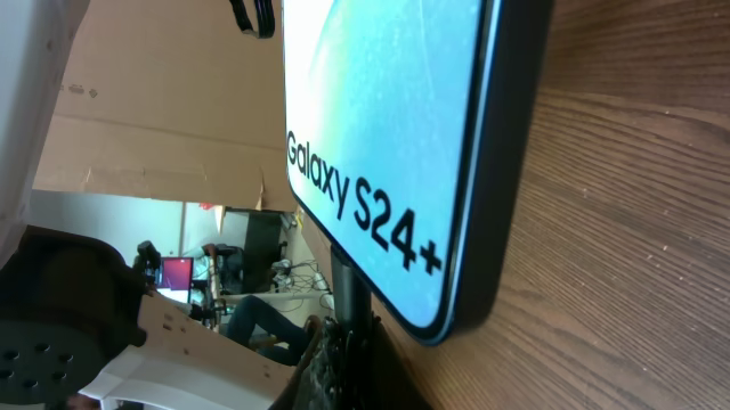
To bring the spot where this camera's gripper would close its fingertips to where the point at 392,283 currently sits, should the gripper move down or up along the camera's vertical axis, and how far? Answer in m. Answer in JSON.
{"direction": "up", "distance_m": 0.023}

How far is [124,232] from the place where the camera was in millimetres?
2993

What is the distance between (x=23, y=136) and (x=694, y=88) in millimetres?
376

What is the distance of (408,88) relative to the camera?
0.05m

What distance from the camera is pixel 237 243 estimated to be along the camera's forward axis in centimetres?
341.8

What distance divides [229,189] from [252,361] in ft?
1.78

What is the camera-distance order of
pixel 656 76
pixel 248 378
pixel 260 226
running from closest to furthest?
pixel 656 76
pixel 248 378
pixel 260 226

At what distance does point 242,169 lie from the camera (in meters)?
0.80

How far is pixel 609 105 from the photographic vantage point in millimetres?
274

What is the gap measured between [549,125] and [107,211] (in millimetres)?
3404

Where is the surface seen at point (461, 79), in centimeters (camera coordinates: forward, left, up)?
(3.9, -1.1, 1.3)

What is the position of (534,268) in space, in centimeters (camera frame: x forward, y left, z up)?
(31.9, -14.9, -5.6)

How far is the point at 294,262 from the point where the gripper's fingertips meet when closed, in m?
3.28

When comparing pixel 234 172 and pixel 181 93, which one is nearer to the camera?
pixel 181 93

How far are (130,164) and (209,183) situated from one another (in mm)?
147

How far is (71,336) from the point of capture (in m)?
0.20

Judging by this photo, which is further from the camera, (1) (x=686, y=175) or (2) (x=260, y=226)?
(2) (x=260, y=226)

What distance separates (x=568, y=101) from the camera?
0.30 meters

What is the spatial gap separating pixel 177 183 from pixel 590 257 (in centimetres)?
73.1

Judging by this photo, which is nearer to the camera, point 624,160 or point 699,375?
point 699,375

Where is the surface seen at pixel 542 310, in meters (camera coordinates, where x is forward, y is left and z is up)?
(0.308, -0.151, -0.090)

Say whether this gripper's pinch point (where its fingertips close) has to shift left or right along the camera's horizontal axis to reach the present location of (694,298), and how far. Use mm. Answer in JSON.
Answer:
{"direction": "right", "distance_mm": 199}

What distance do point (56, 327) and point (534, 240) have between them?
34.2cm

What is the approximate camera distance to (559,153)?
308 mm

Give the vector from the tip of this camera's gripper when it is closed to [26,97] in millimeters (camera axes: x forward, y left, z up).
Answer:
(75, 155, 84)

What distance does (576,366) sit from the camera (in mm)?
279

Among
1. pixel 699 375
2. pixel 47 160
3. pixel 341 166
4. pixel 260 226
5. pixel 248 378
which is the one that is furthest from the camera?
pixel 260 226
